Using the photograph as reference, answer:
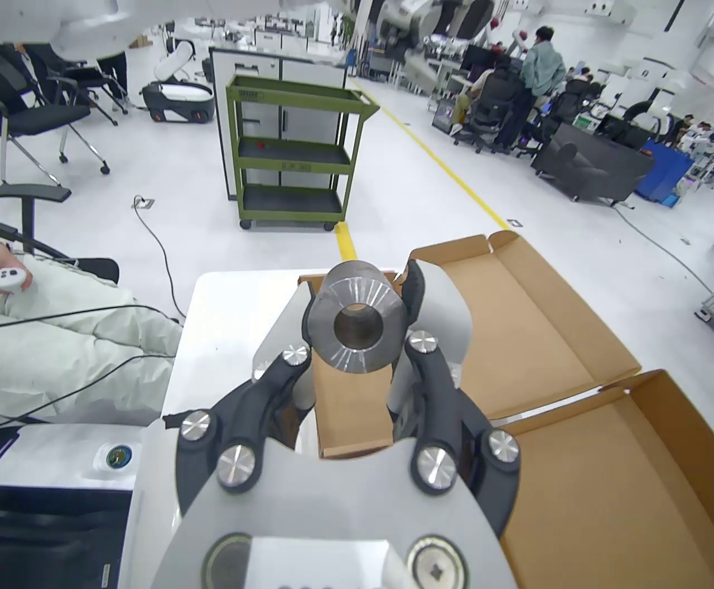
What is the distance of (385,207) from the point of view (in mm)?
2028

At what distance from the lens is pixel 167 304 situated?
120.0 cm

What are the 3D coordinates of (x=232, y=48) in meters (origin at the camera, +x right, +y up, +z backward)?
(-0.596, 1.207, -1.290)

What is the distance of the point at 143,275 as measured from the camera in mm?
1290

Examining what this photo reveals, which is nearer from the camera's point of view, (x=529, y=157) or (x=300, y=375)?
(x=300, y=375)

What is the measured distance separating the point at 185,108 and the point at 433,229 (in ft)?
8.93

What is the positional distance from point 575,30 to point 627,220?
4.04 metres

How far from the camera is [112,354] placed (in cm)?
56.8

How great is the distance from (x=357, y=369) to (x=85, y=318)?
0.78 metres

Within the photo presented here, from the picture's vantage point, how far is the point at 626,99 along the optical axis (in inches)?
98.46

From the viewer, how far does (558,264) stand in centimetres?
192.7

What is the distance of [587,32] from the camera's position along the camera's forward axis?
3.94m

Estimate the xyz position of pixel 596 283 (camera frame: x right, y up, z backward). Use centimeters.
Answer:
(181.6, 0.5, -185.1)

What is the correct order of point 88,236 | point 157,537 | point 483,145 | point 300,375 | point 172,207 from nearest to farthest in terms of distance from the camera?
point 300,375 → point 157,537 → point 88,236 → point 172,207 → point 483,145

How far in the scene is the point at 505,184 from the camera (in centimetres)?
277.7

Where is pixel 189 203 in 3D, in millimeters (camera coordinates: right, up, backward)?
(-1063, 539, -1754)

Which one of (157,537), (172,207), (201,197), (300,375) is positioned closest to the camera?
(300,375)

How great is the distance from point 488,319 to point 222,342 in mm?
483

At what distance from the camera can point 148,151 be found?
217.4 centimetres

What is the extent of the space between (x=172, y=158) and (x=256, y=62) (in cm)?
128.6

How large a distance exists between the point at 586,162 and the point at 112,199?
4.17 metres

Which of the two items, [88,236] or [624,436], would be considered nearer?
[624,436]

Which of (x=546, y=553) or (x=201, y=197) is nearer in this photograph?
(x=546, y=553)
